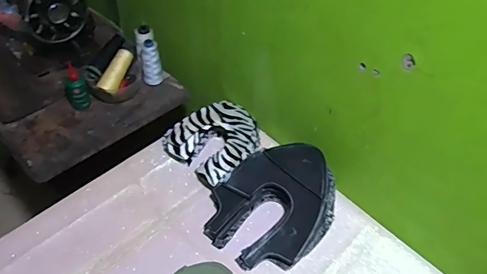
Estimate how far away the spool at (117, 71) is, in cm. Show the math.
Opposite edges: (130, 51), (104, 91)
Physical size ~ 10.7 cm
Size in pixels = sqrt((130 - 104)**2 + (91 - 51)**2) = 48 px
Focal length ~ 420 px
Depth = focal length * physical size / size in pixels = 420 * 10.7 / 48 = 93.6 cm
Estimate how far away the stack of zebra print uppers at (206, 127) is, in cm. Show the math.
Opposite edges: (181, 162), (242, 107)
Physical size ~ 16.9 cm
Size in pixels = sqrt((242 - 181)**2 + (162 - 107)**2) = 82 px
Depth = focal length * physical size / size in pixels = 420 * 16.9 / 82 = 86.6 cm
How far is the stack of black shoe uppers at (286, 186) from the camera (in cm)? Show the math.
Opposite edges: (211, 196), (335, 196)
Physical size ~ 22.4 cm
Size in pixels = 335 - 211 = 124 px
Depth = focal length * physical size / size in pixels = 420 * 22.4 / 124 = 75.9 cm
